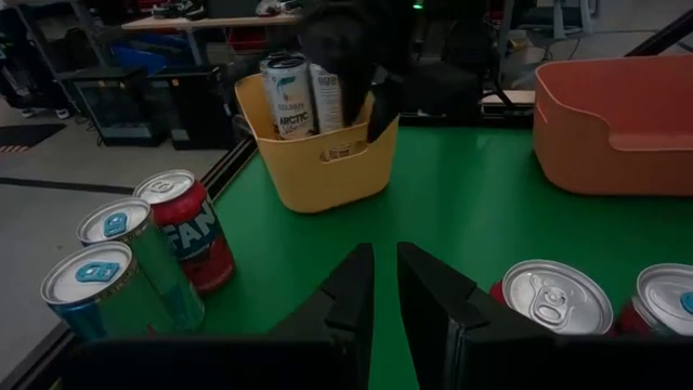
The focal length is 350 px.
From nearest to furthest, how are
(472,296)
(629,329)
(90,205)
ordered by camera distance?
(472,296) < (629,329) < (90,205)

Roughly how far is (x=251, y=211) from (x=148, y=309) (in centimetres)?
24.9

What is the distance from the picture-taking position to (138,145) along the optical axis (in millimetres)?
2657

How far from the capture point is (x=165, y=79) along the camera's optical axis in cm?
226.6

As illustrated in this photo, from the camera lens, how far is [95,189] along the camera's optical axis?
219.7 cm

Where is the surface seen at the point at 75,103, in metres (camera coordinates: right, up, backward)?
(-2.431, 0.845, -3.079)

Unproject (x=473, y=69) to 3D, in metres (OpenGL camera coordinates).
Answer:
(0.197, 0.204, -0.553)

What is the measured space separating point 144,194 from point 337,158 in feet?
0.656

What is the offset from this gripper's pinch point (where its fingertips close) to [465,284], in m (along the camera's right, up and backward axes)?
(0.015, 0.001, 0.034)

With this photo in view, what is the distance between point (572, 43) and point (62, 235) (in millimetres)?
3887

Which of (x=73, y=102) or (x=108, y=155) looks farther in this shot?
(x=73, y=102)

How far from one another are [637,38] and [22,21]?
5249 millimetres

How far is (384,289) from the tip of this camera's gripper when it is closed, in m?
0.261

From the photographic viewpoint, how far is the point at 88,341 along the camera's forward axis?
0.746 feet

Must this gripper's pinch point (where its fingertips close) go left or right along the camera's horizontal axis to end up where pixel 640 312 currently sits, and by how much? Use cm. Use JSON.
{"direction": "right", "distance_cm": 13.8}

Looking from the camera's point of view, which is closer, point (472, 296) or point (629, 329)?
point (472, 296)

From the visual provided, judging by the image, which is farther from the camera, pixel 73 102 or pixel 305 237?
pixel 73 102

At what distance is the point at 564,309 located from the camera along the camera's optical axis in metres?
0.187

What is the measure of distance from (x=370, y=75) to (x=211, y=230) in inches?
8.72

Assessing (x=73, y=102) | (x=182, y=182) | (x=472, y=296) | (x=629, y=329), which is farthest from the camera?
(x=73, y=102)

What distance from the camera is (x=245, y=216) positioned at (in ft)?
1.569

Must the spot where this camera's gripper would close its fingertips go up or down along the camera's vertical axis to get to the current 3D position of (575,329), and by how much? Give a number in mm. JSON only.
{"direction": "down", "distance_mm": 48}

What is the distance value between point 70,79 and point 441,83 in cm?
310.2

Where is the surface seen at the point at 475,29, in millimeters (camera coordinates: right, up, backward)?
(190, 253, -522)

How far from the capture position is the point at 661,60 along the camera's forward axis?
0.479 m

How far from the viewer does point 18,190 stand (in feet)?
7.413

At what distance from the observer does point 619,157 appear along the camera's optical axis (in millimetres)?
394
